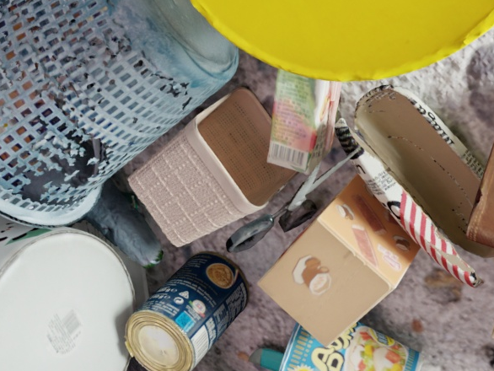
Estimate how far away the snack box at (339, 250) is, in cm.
62.7
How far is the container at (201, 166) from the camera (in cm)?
66.7
